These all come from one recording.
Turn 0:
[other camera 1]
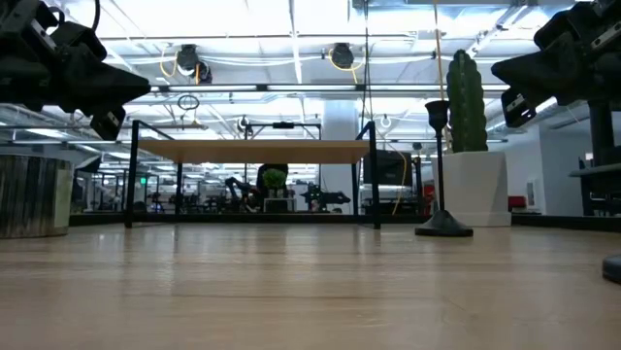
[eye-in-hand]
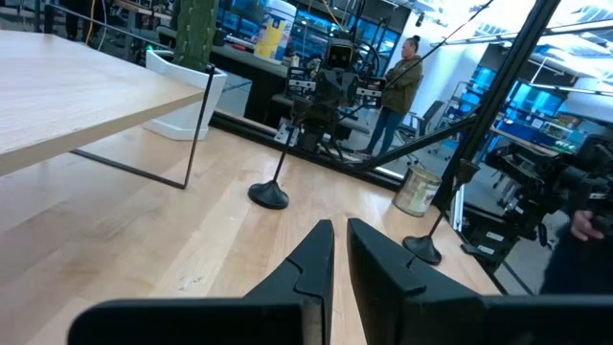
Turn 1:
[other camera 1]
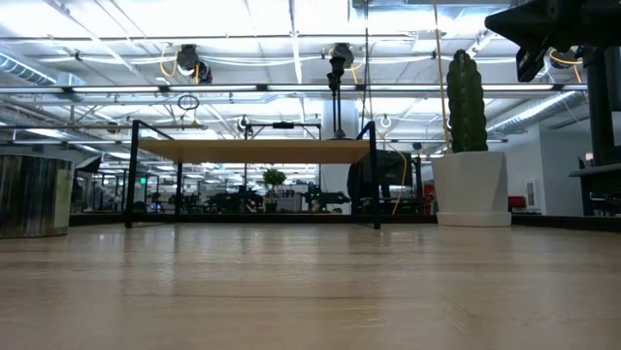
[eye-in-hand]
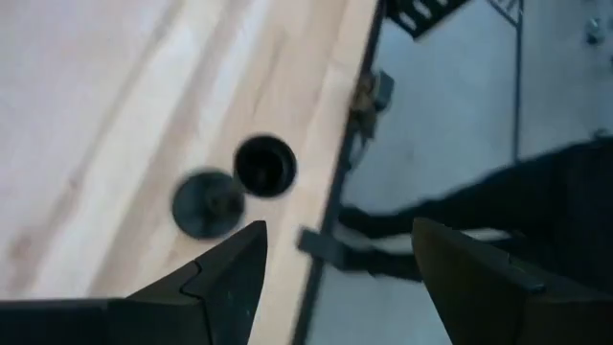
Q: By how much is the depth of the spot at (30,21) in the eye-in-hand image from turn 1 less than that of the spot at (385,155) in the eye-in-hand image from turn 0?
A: 50.9 cm
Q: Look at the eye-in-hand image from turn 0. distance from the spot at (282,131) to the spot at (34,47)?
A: 56.0 cm
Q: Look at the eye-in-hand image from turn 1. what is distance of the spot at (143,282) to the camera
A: 26.2 cm
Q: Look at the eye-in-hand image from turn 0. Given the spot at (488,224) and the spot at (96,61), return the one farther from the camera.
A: the spot at (488,224)
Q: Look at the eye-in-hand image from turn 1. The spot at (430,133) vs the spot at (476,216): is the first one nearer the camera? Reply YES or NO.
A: NO
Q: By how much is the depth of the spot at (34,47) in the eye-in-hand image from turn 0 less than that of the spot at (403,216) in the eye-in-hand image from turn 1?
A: 81.3 cm
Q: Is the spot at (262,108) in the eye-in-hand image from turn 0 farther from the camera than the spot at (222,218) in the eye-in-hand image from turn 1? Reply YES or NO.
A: YES
